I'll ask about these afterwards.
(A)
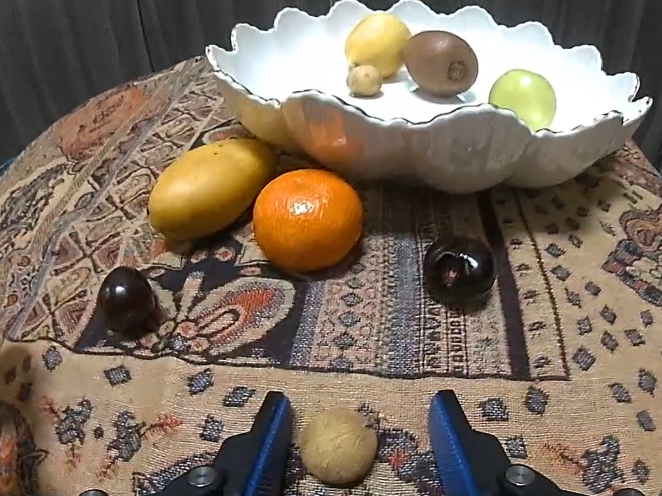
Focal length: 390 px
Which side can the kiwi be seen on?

right

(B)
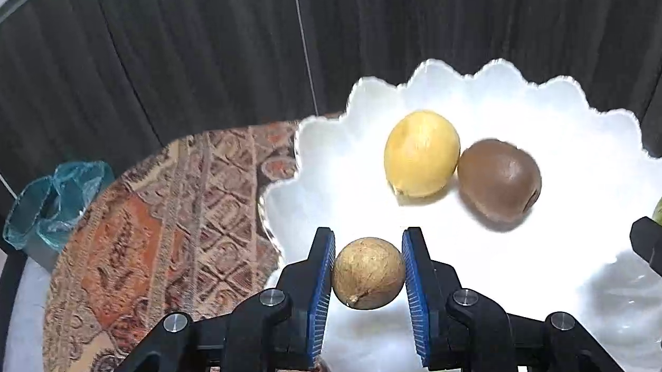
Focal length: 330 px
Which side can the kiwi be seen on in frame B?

right

